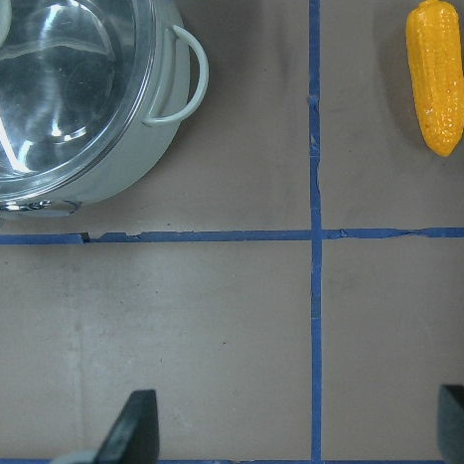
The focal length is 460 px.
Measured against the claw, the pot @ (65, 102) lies left.
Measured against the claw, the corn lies right.
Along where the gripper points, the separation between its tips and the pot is 0.25 m.
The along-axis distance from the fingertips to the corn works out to 0.26 m.
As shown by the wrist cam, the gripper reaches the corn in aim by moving up.
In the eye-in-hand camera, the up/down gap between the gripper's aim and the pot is 0.15 m up.
